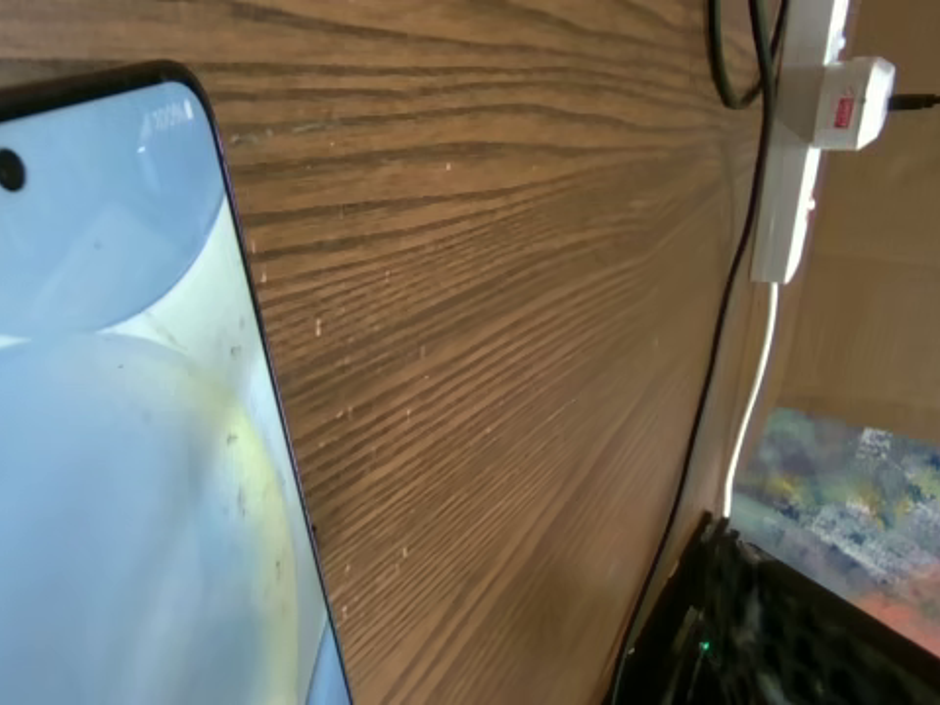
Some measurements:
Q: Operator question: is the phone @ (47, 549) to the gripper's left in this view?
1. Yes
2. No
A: 1
